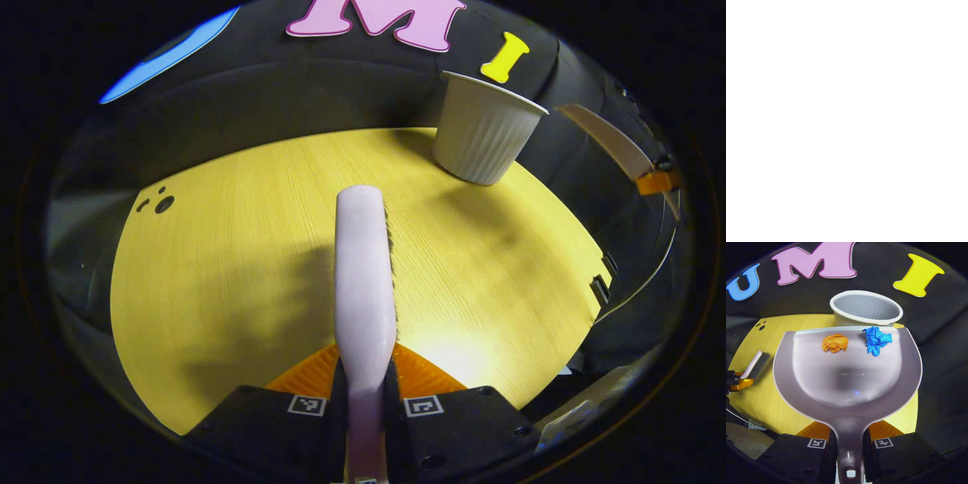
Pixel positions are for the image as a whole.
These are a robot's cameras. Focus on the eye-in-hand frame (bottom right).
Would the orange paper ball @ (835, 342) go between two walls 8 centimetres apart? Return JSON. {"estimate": true}
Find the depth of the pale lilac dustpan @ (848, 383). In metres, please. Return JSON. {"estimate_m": 0.16}
